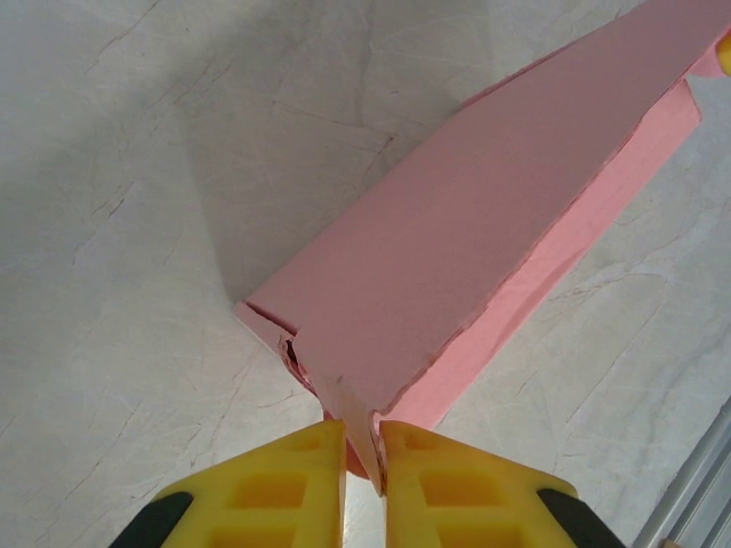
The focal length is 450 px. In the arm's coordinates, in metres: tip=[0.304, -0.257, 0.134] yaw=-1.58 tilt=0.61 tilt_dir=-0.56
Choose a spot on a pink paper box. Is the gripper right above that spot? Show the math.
Pink paper box: pixel (409, 354)
Going straight down, the gripper lands at: (274, 368)
Offset right in the picture ≈ 0.000 m
Offset up in the picture ≈ 0.021 m
Picture right, in the arm's axes = (cos(yaw), sin(yaw)) = (cos(-1.58), sin(-1.58)) = (-0.009, -1.000)
Picture up, in the arm's axes = (-sin(yaw), cos(yaw)) = (1.000, -0.009)
Move = offset right × picture right + offset up × picture up = 0.000 × (-0.009, -1.000) + 0.021 × (1.000, -0.009) = (0.021, 0.000) m
Target = tip + move = (0.304, -0.257) + (0.021, 0.000) = (0.325, -0.257) m
Distance to move = √(0.021² + 0.000²) = 0.021 m
Lined up (within 0.02 m)? 0.021 ≥ 0.02, so no
